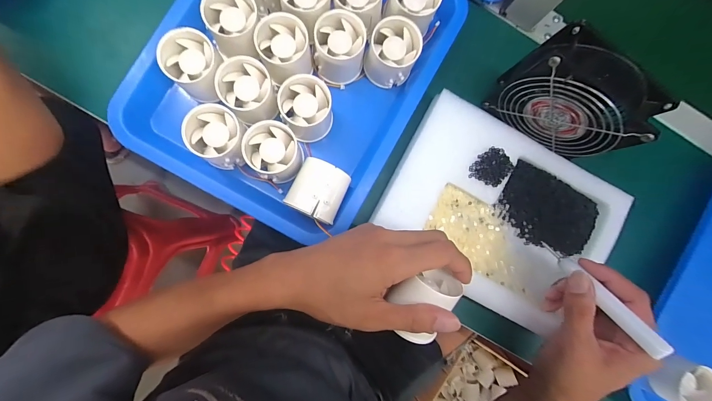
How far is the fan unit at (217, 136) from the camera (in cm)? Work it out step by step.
Edge pixels: (216, 103), (216, 167)
Real size: about 6.4 cm
Size in pixels = 167 - 103 = 64 px
Focal length: about 300 px
Depth = focal length * real size / size in pixels = 300 * 6.4 / 64 = 30.0 cm
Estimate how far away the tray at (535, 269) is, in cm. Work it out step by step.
Edge pixels: (407, 147), (605, 262)
Real size: about 25.1 cm
Size in pixels = sqrt((605 - 407)^2 + (262 - 147)^2) = 229 px
Depth = focal length * real size / size in pixels = 300 * 25.1 / 229 = 32.9 cm
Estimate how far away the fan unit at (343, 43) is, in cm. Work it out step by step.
Edge pixels: (340, 9), (340, 88)
Real size: about 8.4 cm
Size in pixels = 88 - 9 = 79 px
Depth = focal length * real size / size in pixels = 300 * 8.4 / 79 = 31.9 cm
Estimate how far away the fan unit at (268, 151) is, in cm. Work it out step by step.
Edge pixels: (275, 120), (275, 183)
Real size: about 6.4 cm
Size in pixels = 183 - 120 = 63 px
Depth = focal length * real size / size in pixels = 300 * 6.4 / 63 = 30.5 cm
